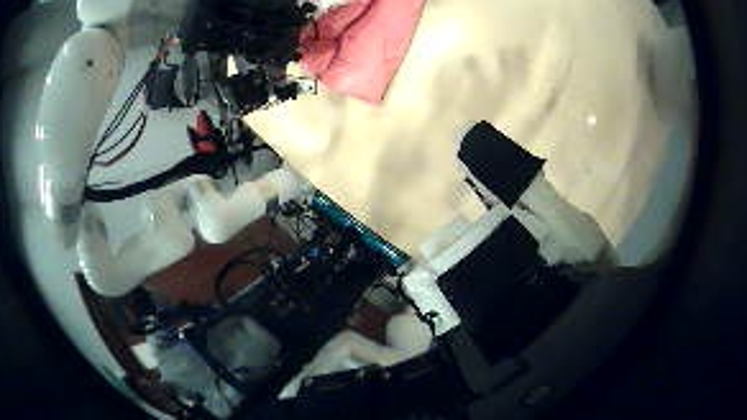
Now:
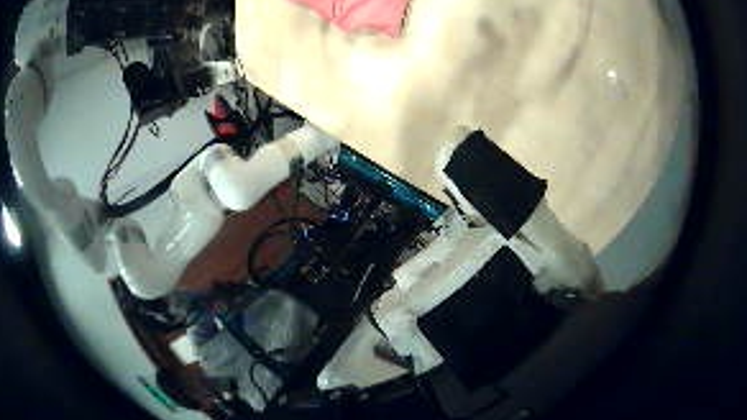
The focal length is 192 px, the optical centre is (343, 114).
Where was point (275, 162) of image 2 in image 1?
[252, 202]
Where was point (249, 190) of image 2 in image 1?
[225, 227]
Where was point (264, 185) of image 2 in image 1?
[240, 222]
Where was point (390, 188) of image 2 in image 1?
[358, 234]
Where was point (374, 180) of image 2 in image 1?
[344, 225]
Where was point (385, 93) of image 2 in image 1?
[361, 151]
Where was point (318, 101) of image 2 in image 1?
[299, 146]
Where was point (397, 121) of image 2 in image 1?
[370, 178]
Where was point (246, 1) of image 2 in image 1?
hidden
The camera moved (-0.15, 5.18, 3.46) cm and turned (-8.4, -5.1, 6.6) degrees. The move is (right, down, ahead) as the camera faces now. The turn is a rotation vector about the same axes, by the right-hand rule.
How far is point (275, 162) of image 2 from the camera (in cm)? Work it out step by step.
Match in image 1: (252, 202)
Lens distortion: too large to triangulate
Depth ≈ 40.0 cm
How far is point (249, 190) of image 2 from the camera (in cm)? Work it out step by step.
Match in image 1: (225, 227)
Lens distortion: too large to triangulate
Depth ≈ 34.0 cm
